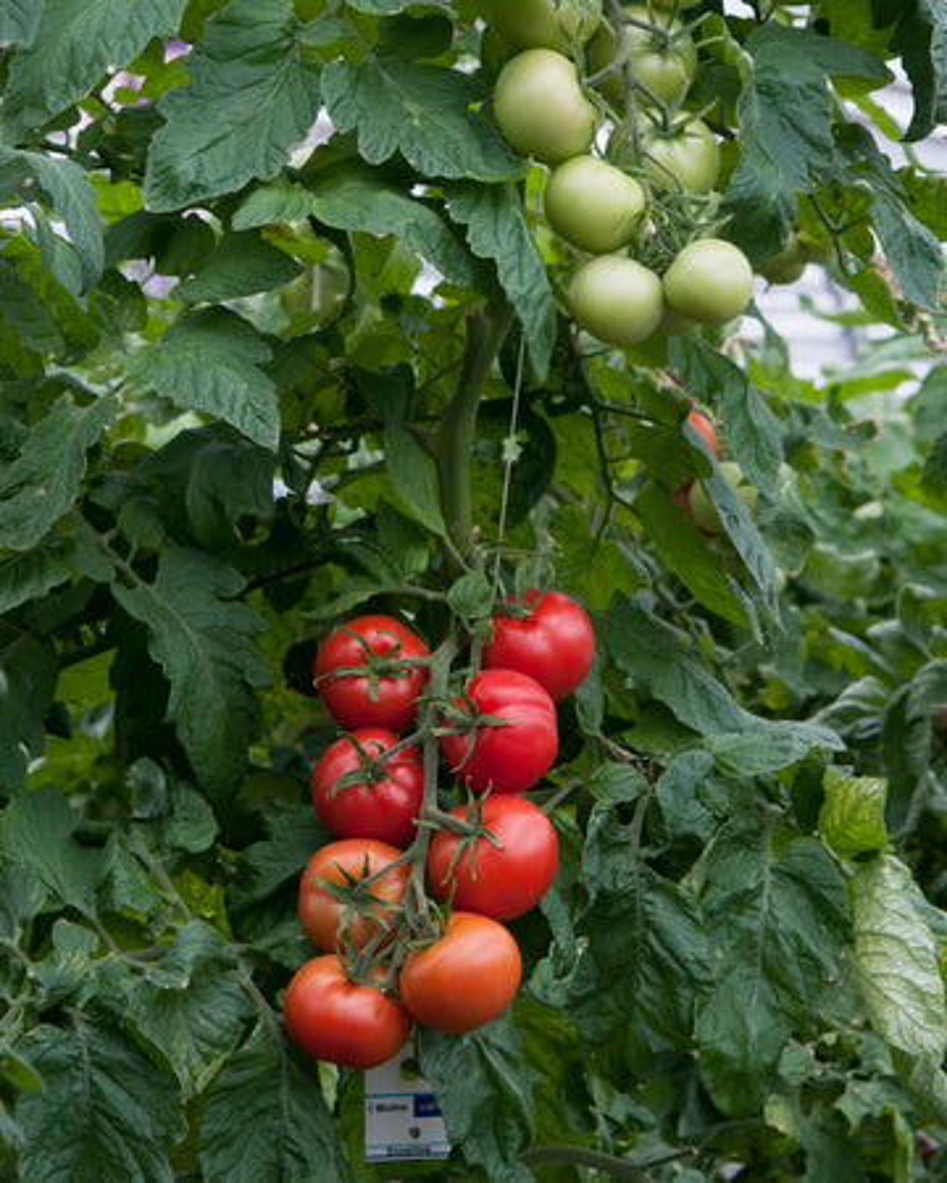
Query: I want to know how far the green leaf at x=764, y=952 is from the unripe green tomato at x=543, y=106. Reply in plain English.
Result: The unripe green tomato at x=543, y=106 lies at a distance from the green leaf at x=764, y=952 of about 1.6 feet.
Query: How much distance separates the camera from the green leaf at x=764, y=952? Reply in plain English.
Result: The green leaf at x=764, y=952 lies at roughly 4.6 feet from the camera.
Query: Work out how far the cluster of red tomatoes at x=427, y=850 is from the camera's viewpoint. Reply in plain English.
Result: The camera depth at the cluster of red tomatoes at x=427, y=850 is 4.5 feet.
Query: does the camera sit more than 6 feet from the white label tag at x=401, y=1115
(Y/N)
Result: N.
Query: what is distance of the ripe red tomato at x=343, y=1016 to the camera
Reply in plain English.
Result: From where the picture was taken, the ripe red tomato at x=343, y=1016 is about 4.3 feet away.
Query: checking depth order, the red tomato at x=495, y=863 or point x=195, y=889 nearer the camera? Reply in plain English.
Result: Comparing how far the red tomato at x=495, y=863 and point x=195, y=889 are from the camera, the nearer is the red tomato at x=495, y=863.
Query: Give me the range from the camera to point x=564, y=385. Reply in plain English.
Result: The depth of point x=564, y=385 is 5.3 feet.
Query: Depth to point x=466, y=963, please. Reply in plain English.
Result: Looking through the camera, point x=466, y=963 is about 4.2 feet away.
